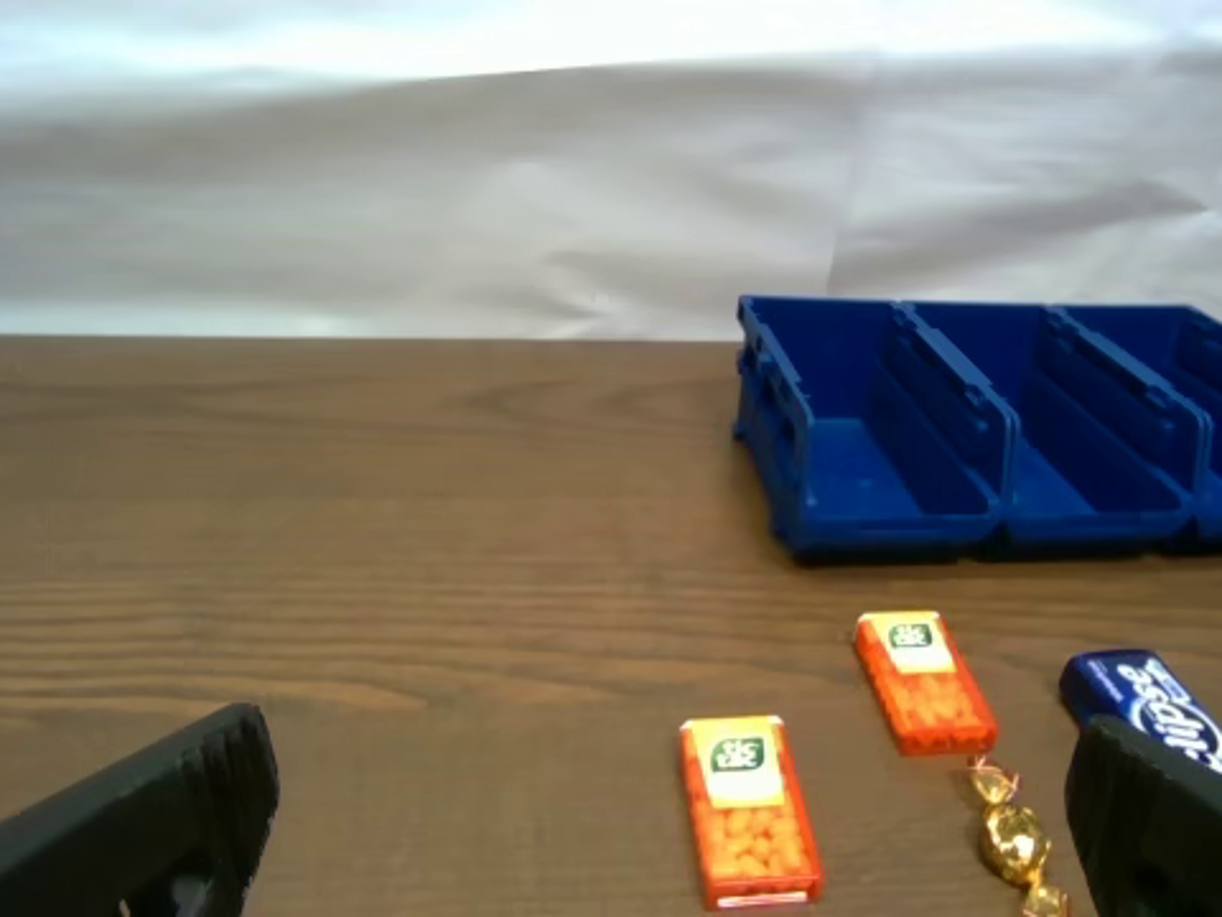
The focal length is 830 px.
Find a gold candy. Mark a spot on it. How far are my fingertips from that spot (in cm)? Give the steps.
Where the fingertips would meet: pixel (656, 766), depth ≈ 9.6 cm
Gold candy: pixel (1014, 841), depth ≈ 27.4 cm
Forward = object depth - fingertip depth = 27.4 - 9.6 = 17.8 cm
Right of the fingertips ≈ 12.0 cm
Down from the fingertips ≈ 9.1 cm
Distance = √(forward² + right² + down²) = √(17.8² + 12.0² + 9.1²) = 23.3 cm
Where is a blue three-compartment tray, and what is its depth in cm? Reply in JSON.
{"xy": [958, 424], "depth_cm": 41.3}
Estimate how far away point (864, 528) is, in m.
0.384
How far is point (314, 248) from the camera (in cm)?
56.0
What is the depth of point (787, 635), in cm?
36.2
